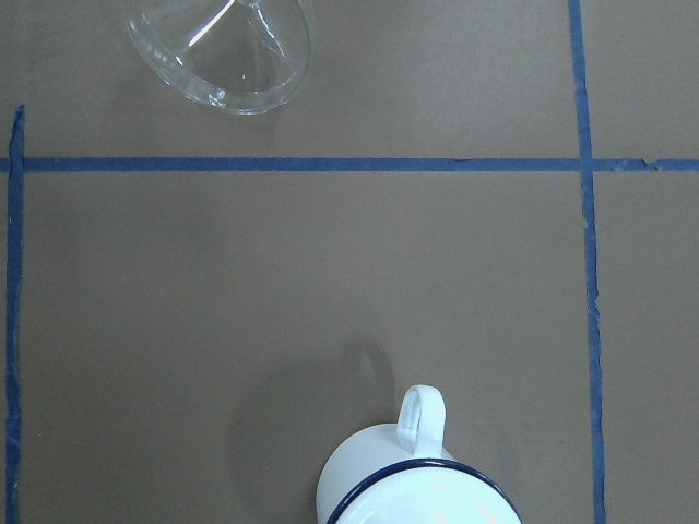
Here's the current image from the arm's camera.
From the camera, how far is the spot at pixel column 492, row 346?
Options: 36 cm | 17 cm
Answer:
36 cm
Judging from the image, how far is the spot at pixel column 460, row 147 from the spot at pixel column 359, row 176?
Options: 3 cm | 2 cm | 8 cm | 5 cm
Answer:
8 cm
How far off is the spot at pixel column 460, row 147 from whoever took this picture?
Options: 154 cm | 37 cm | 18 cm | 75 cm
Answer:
37 cm
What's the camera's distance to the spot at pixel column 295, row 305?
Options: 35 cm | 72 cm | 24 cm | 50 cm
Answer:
35 cm
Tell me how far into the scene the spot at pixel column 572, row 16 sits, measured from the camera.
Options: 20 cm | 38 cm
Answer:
38 cm
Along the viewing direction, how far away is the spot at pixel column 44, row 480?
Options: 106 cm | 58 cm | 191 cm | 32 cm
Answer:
32 cm
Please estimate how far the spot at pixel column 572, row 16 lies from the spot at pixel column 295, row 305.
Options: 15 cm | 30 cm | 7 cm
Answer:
30 cm
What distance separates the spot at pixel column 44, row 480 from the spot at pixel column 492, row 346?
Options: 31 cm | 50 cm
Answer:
31 cm
